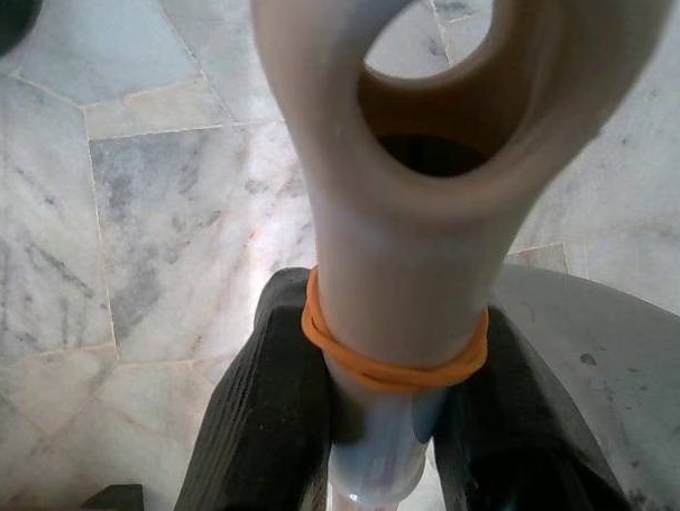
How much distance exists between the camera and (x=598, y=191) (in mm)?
641

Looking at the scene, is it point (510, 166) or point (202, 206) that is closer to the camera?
point (510, 166)

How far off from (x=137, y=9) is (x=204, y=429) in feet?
2.442

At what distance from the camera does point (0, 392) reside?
739 millimetres

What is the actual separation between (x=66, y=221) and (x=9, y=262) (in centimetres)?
11.6

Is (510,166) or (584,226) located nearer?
(510,166)

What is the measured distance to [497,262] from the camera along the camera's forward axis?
0.206ft

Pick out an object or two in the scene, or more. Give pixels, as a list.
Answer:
- beige plastic handle (394, 262)

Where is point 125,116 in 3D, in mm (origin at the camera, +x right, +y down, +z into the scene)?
(-312, -202, 664)

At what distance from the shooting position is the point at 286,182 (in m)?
0.670

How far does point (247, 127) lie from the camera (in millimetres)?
661

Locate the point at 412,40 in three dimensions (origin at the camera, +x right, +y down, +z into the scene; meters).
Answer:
(0.099, -0.295, 0.629)

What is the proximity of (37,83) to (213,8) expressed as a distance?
28.1cm

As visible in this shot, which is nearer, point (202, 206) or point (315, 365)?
point (315, 365)

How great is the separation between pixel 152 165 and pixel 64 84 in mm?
170

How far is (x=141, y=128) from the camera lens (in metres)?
0.665

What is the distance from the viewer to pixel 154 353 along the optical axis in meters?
0.711

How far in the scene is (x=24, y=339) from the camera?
721mm
